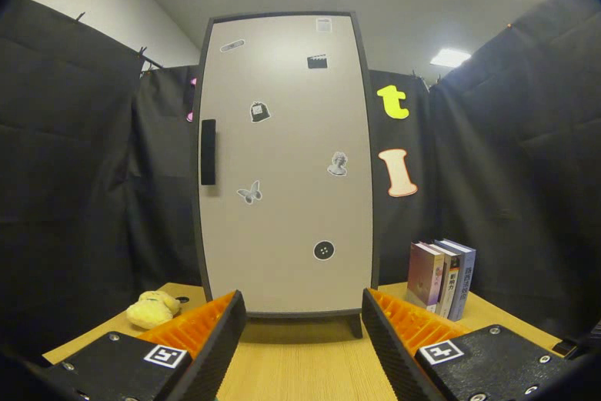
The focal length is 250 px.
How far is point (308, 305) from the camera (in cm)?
46.9
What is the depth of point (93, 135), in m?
0.89
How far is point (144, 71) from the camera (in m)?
1.21
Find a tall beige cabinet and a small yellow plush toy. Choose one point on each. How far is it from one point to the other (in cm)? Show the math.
Tall beige cabinet: pixel (285, 162), depth ≈ 47.1 cm
Small yellow plush toy: pixel (153, 309), depth ≈ 45.6 cm
Offset in the image plane ≈ 50.7 cm
Depth offset = 47.1 - 45.6 = 1.5 cm
Total distance = sqrt(offset in the image plane^2 + depth offset^2) = sqrt(50.7^2 + 1.5^2) = 50.7 cm
